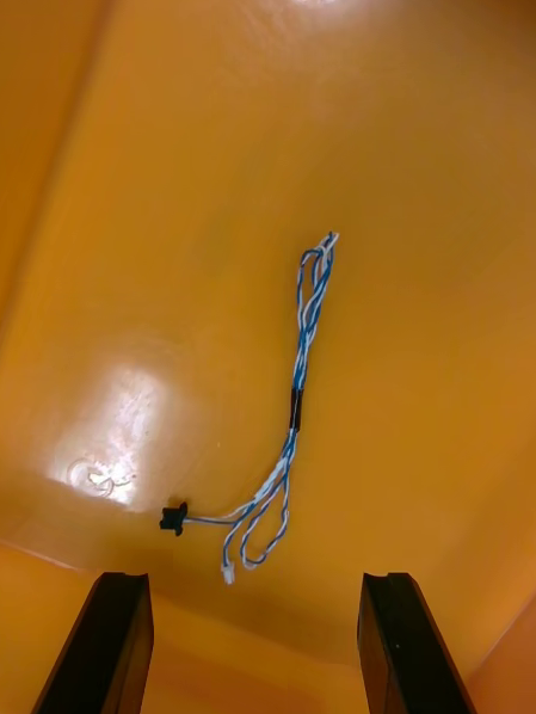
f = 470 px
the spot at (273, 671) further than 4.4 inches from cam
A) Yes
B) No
A

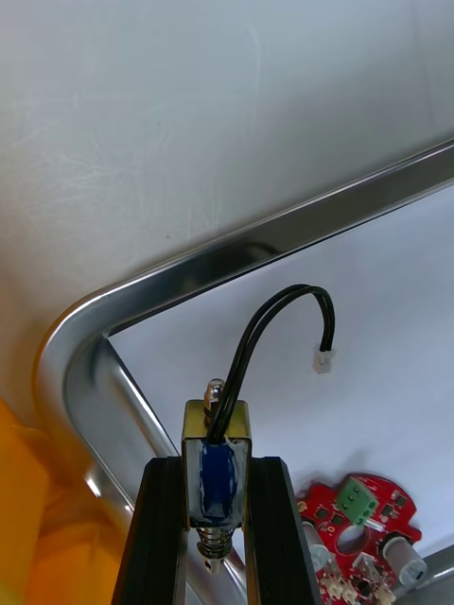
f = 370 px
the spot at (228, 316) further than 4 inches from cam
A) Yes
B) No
A

